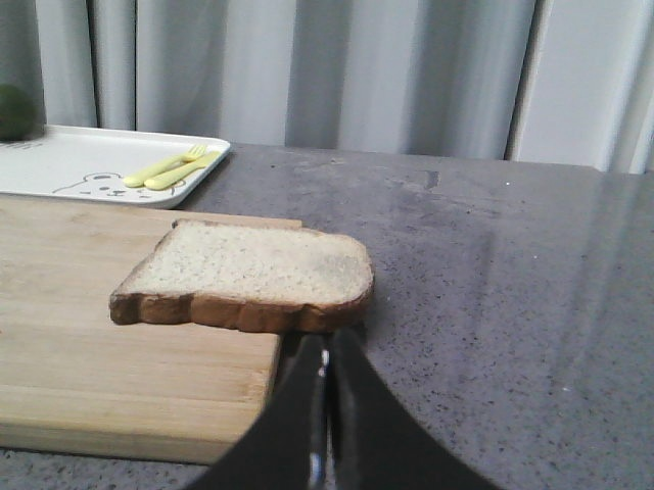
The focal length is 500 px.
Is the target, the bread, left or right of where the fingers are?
Left.
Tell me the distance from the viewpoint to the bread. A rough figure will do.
0.29m.
